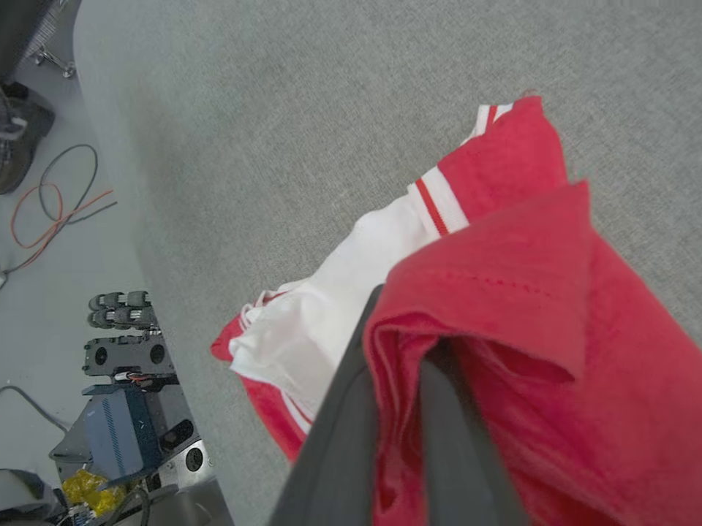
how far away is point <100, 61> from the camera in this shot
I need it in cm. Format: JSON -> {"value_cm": 33.3}
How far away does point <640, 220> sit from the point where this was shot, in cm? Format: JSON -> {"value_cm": 13.0}
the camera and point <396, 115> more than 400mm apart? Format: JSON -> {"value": false}
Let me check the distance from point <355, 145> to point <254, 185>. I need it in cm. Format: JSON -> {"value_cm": 6.8}
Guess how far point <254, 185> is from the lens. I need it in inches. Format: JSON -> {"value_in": 8.7}
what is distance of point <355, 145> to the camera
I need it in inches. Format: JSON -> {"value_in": 7.6}
